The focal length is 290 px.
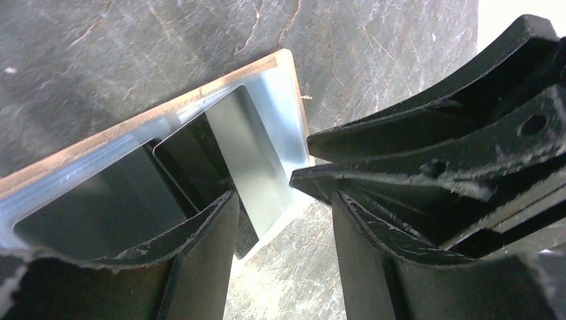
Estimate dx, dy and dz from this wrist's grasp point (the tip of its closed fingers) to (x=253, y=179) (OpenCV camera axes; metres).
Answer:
(-0.018, -0.008, 0.017)

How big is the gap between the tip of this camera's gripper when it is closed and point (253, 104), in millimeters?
53

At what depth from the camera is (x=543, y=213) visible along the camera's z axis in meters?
0.102

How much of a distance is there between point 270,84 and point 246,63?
0.019 meters

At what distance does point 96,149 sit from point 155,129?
0.078ft

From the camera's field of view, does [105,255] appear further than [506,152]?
Yes

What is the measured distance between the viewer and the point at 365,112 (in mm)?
239

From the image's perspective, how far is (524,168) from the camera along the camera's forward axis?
92mm

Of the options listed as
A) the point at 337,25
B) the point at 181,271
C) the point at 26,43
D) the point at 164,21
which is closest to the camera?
the point at 181,271

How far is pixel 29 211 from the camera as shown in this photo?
100mm

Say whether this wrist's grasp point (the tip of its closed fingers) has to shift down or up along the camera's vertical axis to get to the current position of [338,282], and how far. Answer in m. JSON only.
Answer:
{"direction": "down", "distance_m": 0.094}

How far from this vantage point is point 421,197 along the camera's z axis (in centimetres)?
13.1

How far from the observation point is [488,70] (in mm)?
117

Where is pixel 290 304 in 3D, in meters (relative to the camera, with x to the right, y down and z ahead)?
(0.002, 0.110, 0.221)

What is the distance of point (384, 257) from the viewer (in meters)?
0.070

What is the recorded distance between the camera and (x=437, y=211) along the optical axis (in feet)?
0.438

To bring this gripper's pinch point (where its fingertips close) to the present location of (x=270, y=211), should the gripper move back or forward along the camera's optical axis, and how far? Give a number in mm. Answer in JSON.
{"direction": "forward", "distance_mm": 34}

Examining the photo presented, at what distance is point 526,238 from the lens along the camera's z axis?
4.19 inches

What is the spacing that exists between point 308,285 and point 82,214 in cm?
17.4

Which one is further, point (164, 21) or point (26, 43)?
point (164, 21)

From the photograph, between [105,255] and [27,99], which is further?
[105,255]

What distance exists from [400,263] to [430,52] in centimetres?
31.0

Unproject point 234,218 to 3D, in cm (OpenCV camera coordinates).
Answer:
(-2.5, 2.7, 13.8)

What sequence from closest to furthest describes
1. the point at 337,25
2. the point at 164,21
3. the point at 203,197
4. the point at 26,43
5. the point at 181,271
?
1. the point at 181,271
2. the point at 26,43
3. the point at 164,21
4. the point at 203,197
5. the point at 337,25

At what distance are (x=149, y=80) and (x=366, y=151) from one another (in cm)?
11.6

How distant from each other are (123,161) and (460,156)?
130mm

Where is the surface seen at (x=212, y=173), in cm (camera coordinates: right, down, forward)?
(-3.8, 0.6, 14.7)
